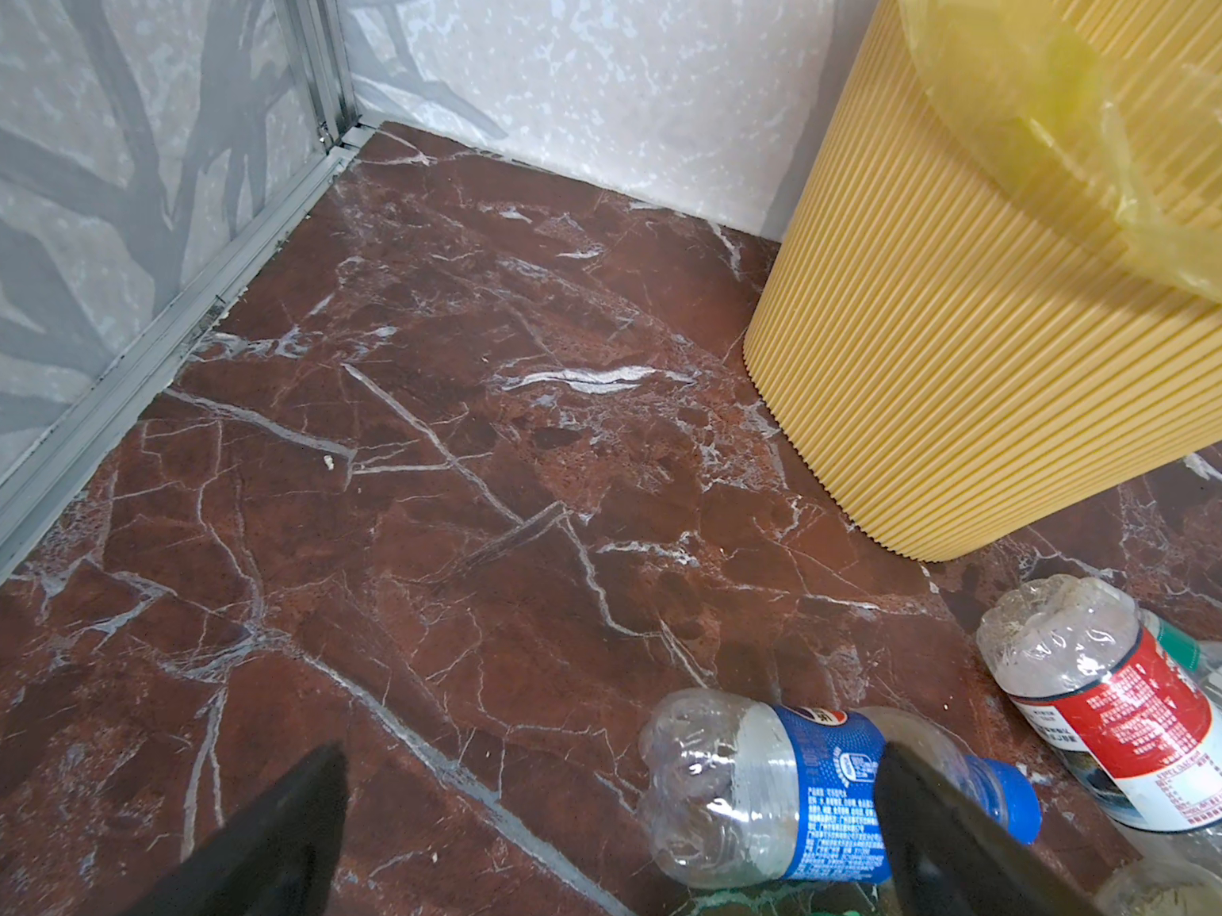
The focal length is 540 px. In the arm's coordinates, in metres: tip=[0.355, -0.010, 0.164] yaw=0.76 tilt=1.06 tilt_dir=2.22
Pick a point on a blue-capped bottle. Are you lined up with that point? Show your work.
Blue-capped bottle: pixel (756, 807)
Going straight down, the gripper lands at: (537, 821)
Offset right in the picture: about 0.070 m
Offset up in the picture: about 0.001 m
Picture right, in the arm's axes = (cos(yaw), sin(yaw)) = (cos(0.76), sin(0.76)) = (0.725, 0.689)
Picture up, in the arm's axes = (-sin(yaw), cos(yaw)) = (-0.689, 0.725)
Move = offset right * picture right + offset up * picture up = 0.070 * (0.725, 0.689) + 0.001 * (-0.689, 0.725) = (0.050, 0.049) m
Goal = tip + move = (0.355, -0.010) + (0.050, 0.049) = (0.405, 0.039) m
Length of the move = sqrt(0.050^2 + 0.049^2) = 0.070 m
Lined up (within 0.02 m)? 0.070 >= 0.02, so no
